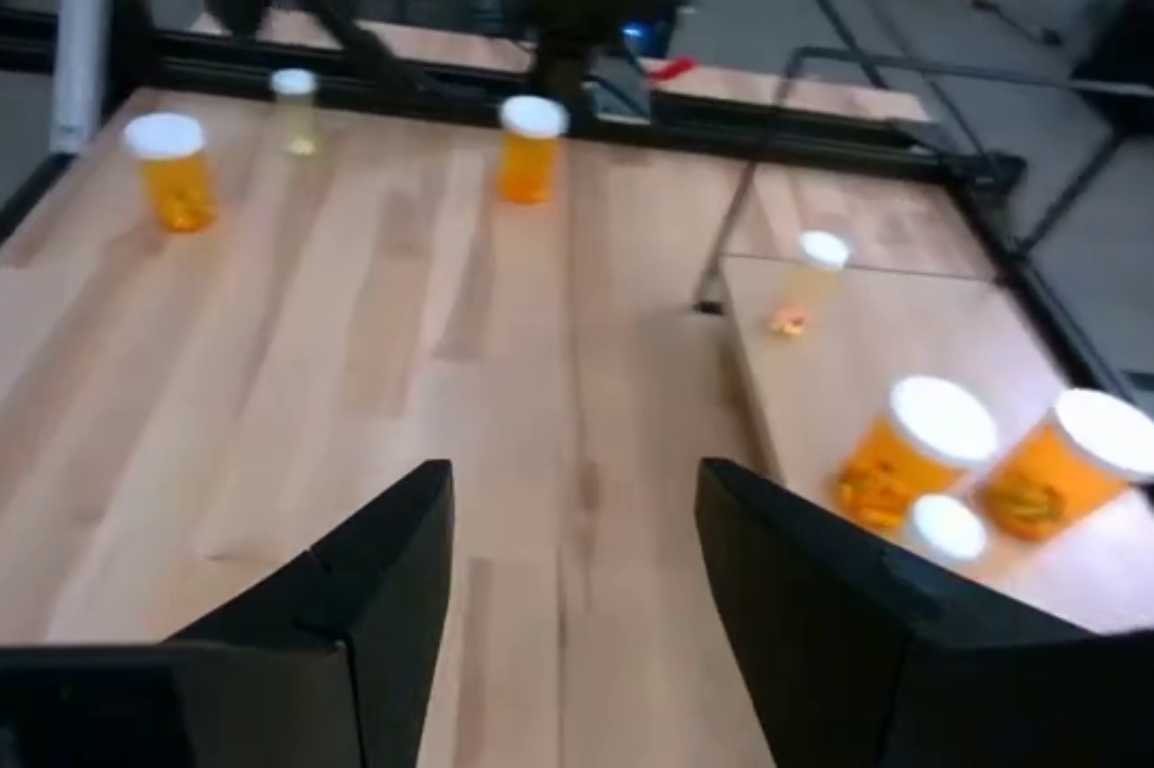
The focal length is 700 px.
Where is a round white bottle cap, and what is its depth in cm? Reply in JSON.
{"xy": [533, 114], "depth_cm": 50.9}
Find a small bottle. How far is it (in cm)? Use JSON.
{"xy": [294, 82], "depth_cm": 51.5}
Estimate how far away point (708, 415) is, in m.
0.421
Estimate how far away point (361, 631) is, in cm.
6.1
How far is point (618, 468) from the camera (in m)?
0.387
